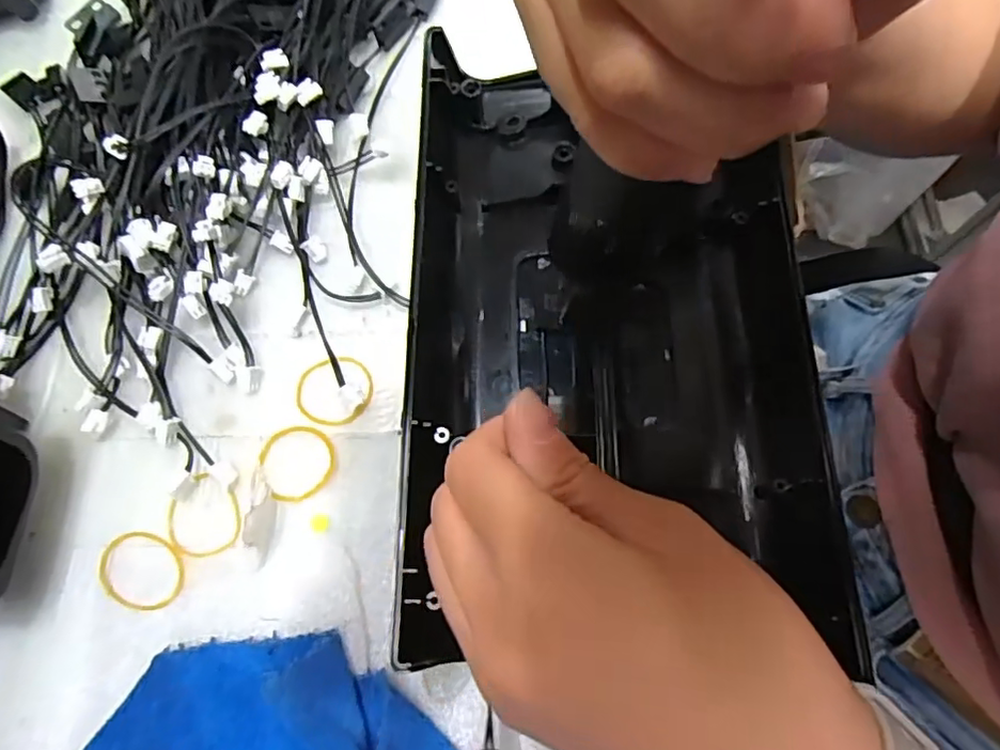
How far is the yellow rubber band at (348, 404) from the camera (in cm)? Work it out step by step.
Edges: (294, 393), (373, 393)
Actual size: about 3.1 cm
Size in pixels = 373 - 294 = 79 px
Focal length: about 620 px
Distance = focal length * actual size / size in pixels = 620 * 3.1 / 79 = 24.3 cm
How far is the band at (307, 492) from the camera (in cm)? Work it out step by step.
Edges: (258, 461), (337, 461)
Actual size: about 3.1 cm
Size in pixels = 337 - 258 = 79 px
Distance = focal length * actual size / size in pixels = 620 * 3.1 / 79 = 24.3 cm
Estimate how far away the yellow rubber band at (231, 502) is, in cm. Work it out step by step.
Edges: (204, 472), (204, 558)
Actual size: about 3.2 cm
Size in pixels = 558 - 472 = 86 px
Distance = focal length * actual size / size in pixels = 620 * 3.2 / 86 = 23.1 cm
